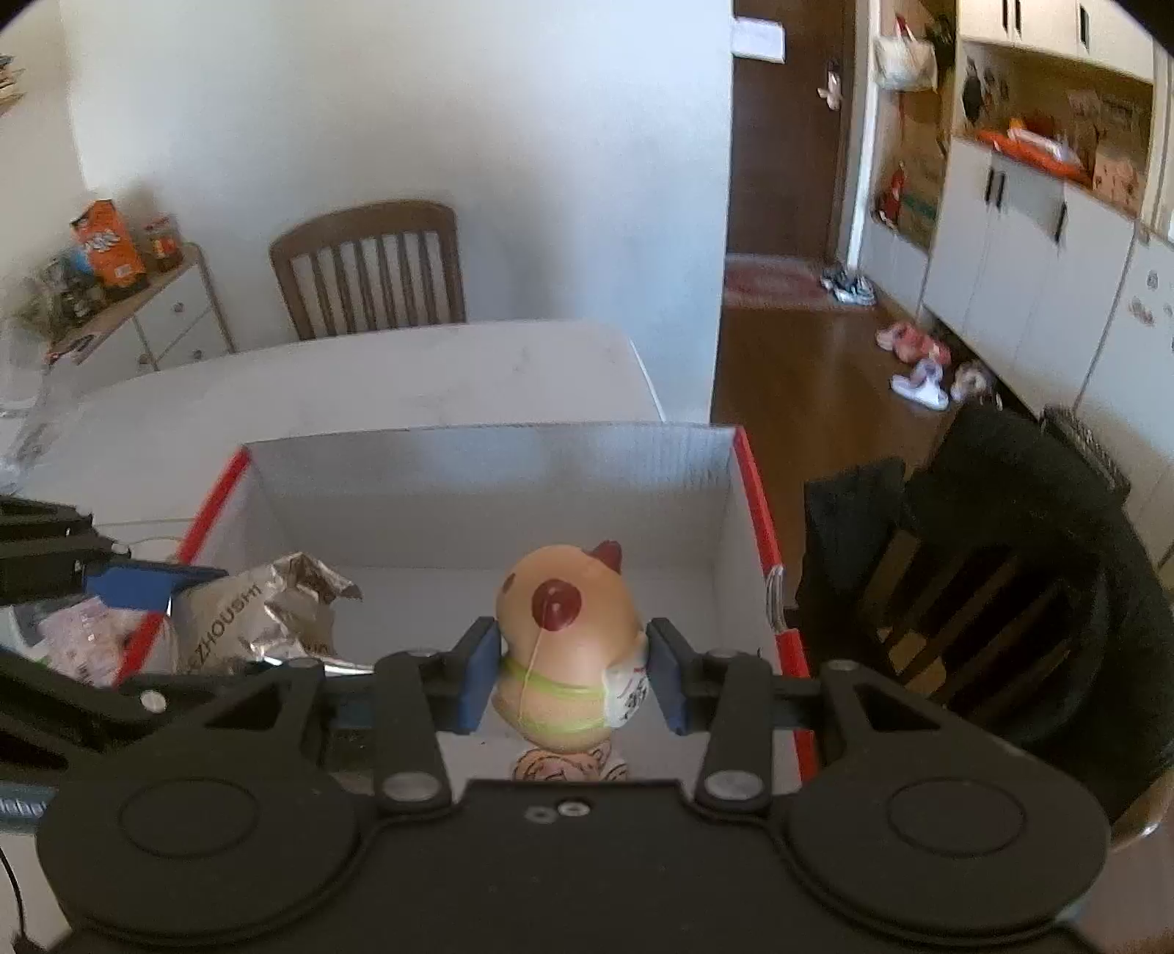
[request] If the dark-draped chair at (990, 588) is towed to the right on screen, is it being pulled toward the wooden chair at (375, 265)?
a: no
b: yes
[reply] a: no
[request] If a lamp at the camera lit two equally pale objects, which would get more light, the dark-draped chair at (990, 588) or the wooden chair at (375, 265)?
a: the wooden chair
b: the dark-draped chair
[reply] b: the dark-draped chair
[request] For someone opposite the camera, to bring the toy chick closer to the dark-draped chair at (990, 588), should I say move it to your left or right?
a: right
b: left
[reply] b: left
[request] Assuming identical actual sizes, which would cover fewer pixels: the toy chick or the wooden chair at (375, 265)?
a: the toy chick
b: the wooden chair
[reply] b: the wooden chair
[request] With columns numbered from the left edge, is the column shift that would bring the foil bag at (243, 617) to the centre positive or negative?
a: negative
b: positive
[reply] b: positive
